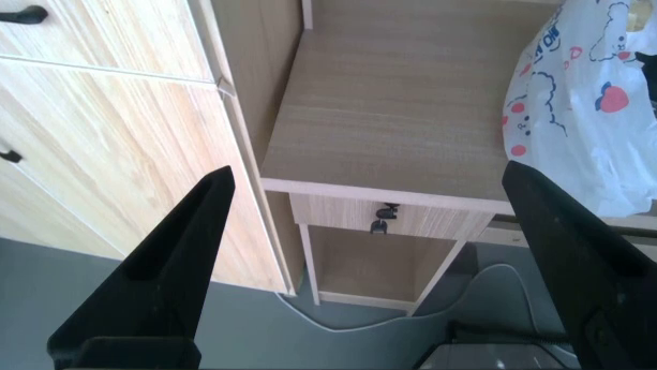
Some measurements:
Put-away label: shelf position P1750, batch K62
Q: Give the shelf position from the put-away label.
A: P1750
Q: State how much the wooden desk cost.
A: The photo can't show what the desk cost.
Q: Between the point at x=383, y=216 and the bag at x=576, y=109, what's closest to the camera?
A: The bag.
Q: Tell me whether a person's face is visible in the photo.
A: No, there isn't one.
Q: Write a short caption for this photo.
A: Gripper above a wooden desk with a plastic bag
